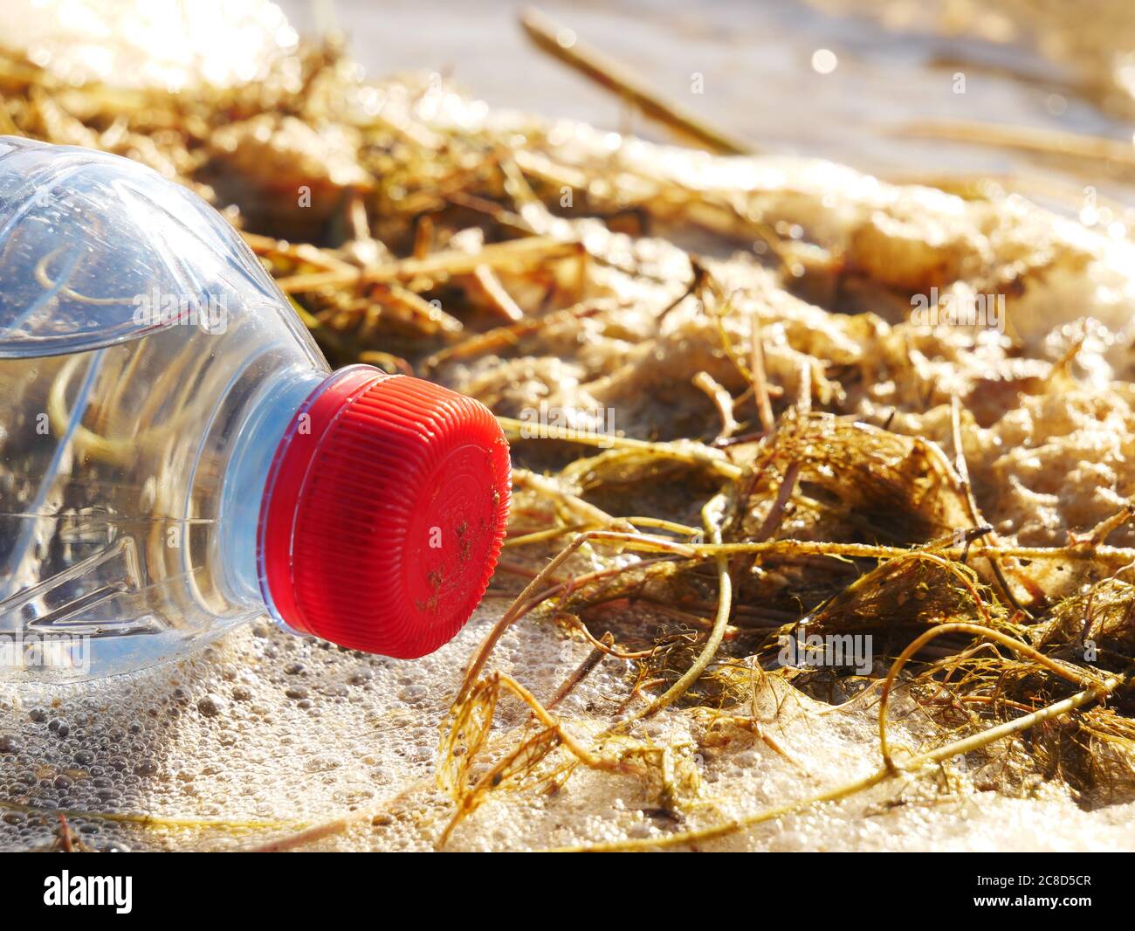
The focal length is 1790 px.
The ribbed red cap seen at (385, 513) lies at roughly 19.1 cm from the camera.
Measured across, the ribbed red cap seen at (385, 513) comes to 3.0 cm.
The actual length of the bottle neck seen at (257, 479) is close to 2.6 cm.
